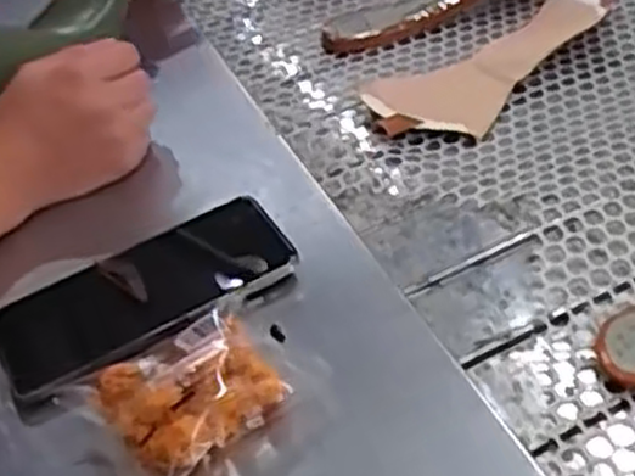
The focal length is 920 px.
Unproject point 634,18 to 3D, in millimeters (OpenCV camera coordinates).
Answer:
(263, -183, 733)

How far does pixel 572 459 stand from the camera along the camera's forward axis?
446 millimetres

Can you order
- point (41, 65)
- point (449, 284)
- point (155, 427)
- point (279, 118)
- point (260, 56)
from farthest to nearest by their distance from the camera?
point (260, 56) → point (279, 118) → point (41, 65) → point (449, 284) → point (155, 427)

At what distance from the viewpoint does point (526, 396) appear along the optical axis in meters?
0.480

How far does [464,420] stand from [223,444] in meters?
0.116

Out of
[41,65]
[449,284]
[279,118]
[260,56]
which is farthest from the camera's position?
[260,56]

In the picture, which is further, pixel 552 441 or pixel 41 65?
pixel 41 65

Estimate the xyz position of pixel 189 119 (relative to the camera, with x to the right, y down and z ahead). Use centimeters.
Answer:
(-9.2, -8.7, 69.0)

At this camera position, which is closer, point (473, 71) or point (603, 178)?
point (603, 178)

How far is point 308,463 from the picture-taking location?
17.55 inches

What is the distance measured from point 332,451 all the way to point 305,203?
7.82 inches

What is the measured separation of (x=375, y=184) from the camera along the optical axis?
0.626 metres

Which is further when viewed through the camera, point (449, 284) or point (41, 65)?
point (41, 65)

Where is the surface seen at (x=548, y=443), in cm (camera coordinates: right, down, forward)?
(11.6, 10.4, 45.6)

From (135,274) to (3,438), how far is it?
0.342 feet

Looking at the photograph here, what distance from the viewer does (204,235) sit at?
568mm

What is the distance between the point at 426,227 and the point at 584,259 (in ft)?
0.359

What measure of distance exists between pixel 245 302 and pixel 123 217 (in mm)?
136

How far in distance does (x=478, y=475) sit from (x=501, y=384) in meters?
0.079

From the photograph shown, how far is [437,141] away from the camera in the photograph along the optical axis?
0.647 meters

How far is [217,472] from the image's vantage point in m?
0.453

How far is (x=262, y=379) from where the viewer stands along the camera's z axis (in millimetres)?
454

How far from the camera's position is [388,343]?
0.504m
